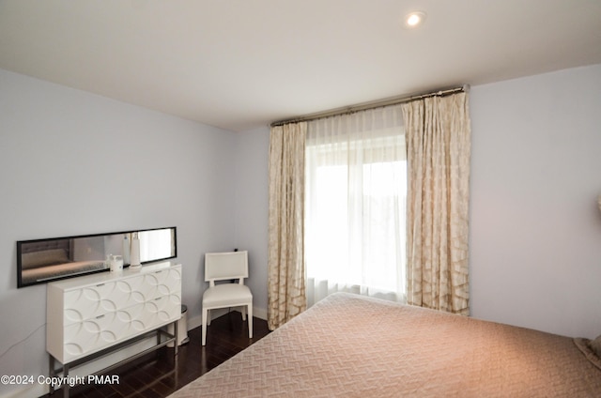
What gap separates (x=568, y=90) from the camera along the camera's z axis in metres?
2.04

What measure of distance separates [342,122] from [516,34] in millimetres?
1664

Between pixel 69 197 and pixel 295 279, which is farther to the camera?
pixel 295 279

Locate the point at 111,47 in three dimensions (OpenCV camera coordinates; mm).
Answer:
(-1241, -994, 1727)

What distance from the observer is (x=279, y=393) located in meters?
1.20

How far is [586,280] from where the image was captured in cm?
198

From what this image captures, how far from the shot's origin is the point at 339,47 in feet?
5.73

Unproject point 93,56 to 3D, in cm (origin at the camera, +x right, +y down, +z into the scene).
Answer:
(-145, -99, 184)

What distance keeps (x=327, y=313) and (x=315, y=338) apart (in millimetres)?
415

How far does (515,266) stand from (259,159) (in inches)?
120

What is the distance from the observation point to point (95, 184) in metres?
2.48

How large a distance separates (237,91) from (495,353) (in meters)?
2.71

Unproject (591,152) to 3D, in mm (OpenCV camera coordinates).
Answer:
(2175, -348, 1971)

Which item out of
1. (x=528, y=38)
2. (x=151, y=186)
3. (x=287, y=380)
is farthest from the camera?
(x=151, y=186)

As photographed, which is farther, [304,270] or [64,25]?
[304,270]

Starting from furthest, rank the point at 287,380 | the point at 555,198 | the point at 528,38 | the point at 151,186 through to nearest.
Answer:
1. the point at 151,186
2. the point at 555,198
3. the point at 528,38
4. the point at 287,380

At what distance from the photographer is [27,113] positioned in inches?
82.9

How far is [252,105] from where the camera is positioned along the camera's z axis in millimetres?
2834

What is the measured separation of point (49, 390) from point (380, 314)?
2.79 meters

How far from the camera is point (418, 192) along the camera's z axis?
8.19 ft

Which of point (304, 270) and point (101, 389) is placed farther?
point (304, 270)

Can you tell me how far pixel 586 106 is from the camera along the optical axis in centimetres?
199

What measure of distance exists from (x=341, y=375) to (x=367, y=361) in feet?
0.62
